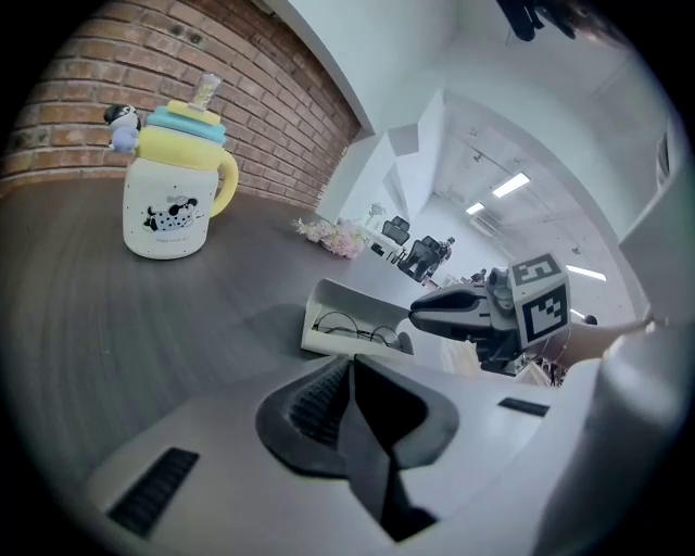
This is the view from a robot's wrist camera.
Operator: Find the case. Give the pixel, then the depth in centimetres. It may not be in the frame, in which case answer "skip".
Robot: (345, 308), 22.3cm
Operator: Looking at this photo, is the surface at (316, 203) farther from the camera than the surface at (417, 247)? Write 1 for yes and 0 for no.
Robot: 0
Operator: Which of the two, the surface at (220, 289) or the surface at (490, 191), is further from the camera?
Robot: surface at (490, 191)
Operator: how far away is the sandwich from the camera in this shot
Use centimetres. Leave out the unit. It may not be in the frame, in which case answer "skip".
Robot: skip
